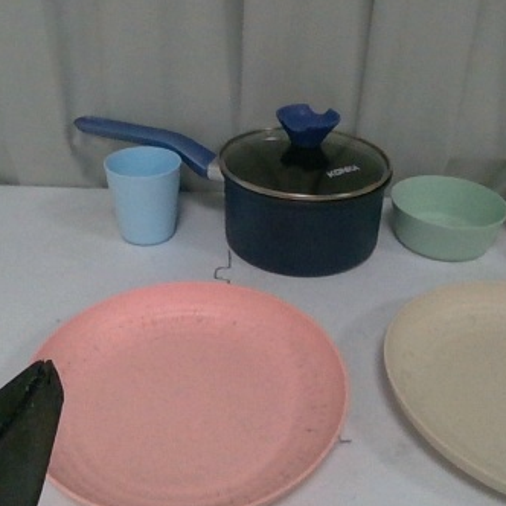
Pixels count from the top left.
left/right + up/down from the gripper's centerline to the pink plate at (208, 390)
Report lengths in mm.
33 left, then 252 down
Along the direction of approach, how far does the pink plate at (208, 390) lie ahead of the tips, in mm? Digits only.
256
